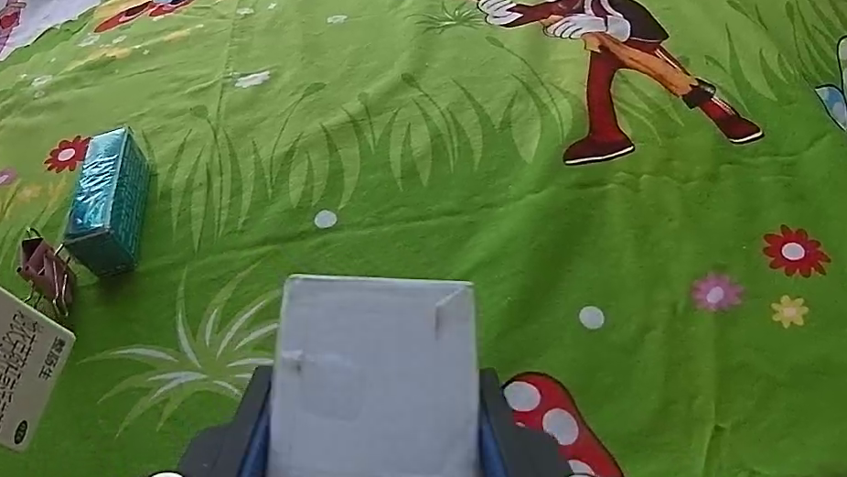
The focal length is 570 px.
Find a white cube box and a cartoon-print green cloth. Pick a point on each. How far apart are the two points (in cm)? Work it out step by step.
White cube box: pixel (375, 384), depth ≈ 10.2 cm
Cartoon-print green cloth: pixel (578, 70), depth ≈ 28.6 cm
Difference across the image ≈ 16.1 cm
Depth difference = 28.6 − 10.2 = 18.4 cm
Distance = √(difference across the image² + depth difference²) = √(16.1² + 18.4²) = 24.4 cm
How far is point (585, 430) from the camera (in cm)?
17.8
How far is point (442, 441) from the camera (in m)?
0.096
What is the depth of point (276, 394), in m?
0.102
